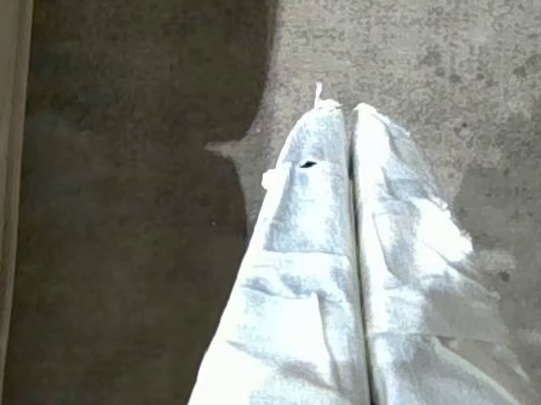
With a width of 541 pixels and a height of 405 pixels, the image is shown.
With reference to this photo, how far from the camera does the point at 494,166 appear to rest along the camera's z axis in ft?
1.850

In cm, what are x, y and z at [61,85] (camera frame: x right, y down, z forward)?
(-15.2, -8.5, 56.5)

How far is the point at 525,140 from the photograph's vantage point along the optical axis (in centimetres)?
56.2

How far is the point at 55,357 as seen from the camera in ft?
1.894

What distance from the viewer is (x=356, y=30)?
0.560 m

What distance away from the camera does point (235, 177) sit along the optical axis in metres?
0.568

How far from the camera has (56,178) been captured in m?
0.569

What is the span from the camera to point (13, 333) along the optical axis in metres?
0.575

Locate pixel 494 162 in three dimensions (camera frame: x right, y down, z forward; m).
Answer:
(0.160, -0.029, 0.564)

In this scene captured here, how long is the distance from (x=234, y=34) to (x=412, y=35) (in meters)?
0.127

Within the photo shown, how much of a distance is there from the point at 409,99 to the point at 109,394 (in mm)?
305

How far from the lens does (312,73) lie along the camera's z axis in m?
0.563

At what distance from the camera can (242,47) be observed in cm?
56.2

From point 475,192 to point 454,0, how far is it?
0.139 meters

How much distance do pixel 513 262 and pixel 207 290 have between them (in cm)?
22.1

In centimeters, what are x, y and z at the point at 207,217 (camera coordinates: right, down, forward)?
(-4.6, 1.0, 56.9)
